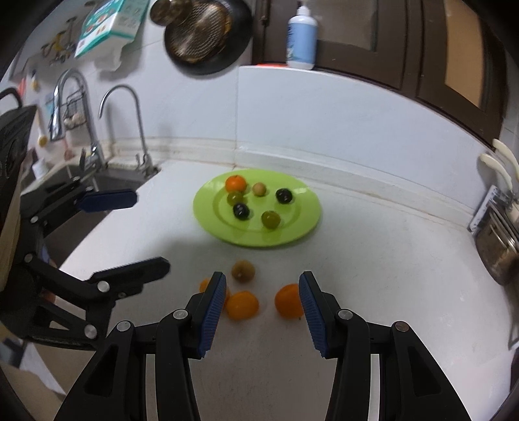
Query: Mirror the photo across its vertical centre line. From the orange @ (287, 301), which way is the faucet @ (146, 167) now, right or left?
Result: Right
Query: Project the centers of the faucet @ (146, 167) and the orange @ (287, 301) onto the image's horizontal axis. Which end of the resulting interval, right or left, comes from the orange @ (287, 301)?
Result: Right
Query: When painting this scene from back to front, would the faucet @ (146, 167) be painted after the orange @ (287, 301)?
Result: No
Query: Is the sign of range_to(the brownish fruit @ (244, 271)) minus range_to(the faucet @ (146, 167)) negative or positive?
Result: Negative
